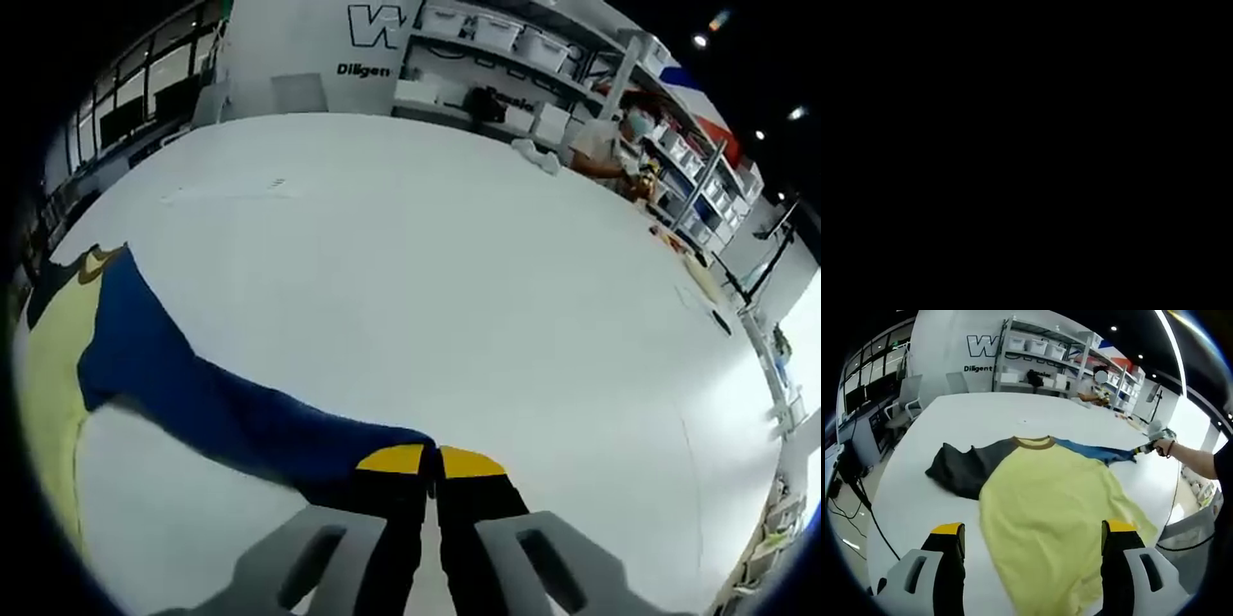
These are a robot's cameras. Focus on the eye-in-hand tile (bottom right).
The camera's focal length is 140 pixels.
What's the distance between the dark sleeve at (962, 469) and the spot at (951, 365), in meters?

2.524

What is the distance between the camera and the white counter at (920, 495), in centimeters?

18.9

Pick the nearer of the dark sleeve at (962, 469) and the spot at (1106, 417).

dark sleeve at (962, 469)

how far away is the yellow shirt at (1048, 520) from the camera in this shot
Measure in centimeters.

21.1

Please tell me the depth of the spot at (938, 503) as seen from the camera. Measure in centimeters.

19.0

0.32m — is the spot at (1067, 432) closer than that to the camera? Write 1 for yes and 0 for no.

0

